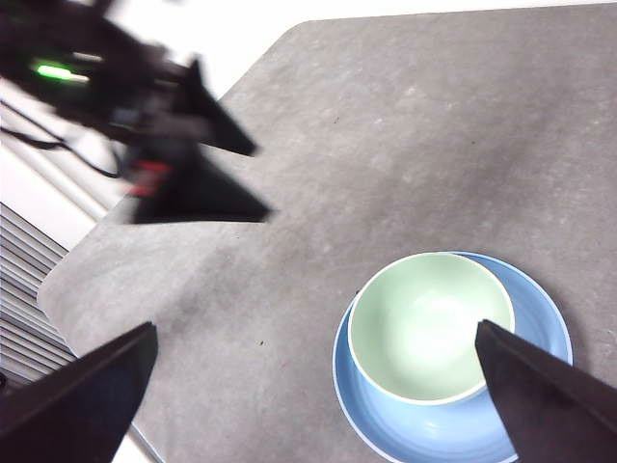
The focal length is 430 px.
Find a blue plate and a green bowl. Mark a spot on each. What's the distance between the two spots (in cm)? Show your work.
Blue plate: at (461, 431), depth ≈ 34.8 cm
Green bowl: at (418, 311), depth ≈ 41.9 cm
Difference in the image plane ≈ 8.4 cm
Depth difference = 41.9 - 34.8 = 7.1 cm
Total distance = √(difference in the image plane² + depth difference²) = √(8.4² + 7.1²) = 11.0 cm
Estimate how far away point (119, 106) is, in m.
0.26
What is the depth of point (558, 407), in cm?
8.6
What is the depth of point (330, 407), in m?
0.41
